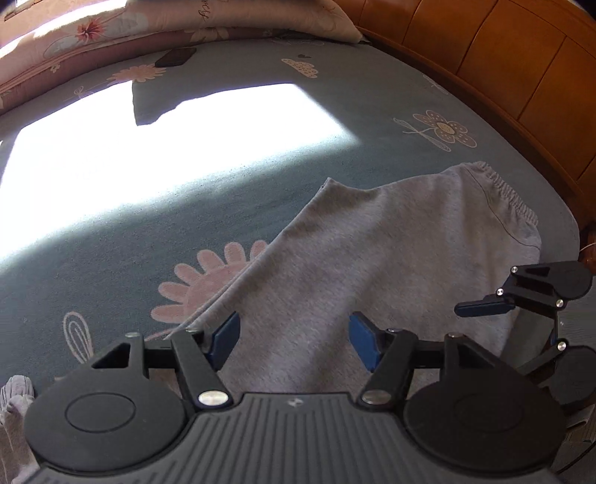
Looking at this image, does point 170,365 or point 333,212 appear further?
point 333,212

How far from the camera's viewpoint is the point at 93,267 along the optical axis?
0.22m

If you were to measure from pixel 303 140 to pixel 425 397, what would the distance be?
0.38 meters

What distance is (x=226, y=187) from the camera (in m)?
0.31

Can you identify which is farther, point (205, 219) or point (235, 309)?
point (205, 219)

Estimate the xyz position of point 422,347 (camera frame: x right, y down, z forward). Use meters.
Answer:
(0.047, 0.035, 0.091)

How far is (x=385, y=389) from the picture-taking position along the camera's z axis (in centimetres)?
6.4

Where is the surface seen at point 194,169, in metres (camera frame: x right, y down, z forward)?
(-0.123, -0.101, 0.316)

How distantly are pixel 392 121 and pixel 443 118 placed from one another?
0.700 feet

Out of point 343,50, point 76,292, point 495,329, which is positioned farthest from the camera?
point 343,50

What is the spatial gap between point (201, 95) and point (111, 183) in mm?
250

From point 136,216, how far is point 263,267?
0.15m

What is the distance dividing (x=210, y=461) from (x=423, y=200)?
35.3cm

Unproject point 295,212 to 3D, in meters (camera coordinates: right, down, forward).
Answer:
(0.000, -0.043, 0.304)

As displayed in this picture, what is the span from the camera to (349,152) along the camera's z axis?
15.06 inches

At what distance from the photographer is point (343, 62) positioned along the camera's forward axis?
651mm

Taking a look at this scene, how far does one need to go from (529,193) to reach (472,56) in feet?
1.69

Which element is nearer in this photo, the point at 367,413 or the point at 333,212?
the point at 367,413

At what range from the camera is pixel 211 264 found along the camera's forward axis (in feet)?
0.83

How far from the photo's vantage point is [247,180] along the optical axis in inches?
12.61

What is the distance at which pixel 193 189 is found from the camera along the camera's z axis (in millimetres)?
300

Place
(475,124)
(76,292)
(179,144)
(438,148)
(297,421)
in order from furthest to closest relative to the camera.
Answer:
(475,124), (438,148), (179,144), (76,292), (297,421)

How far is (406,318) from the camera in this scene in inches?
9.64
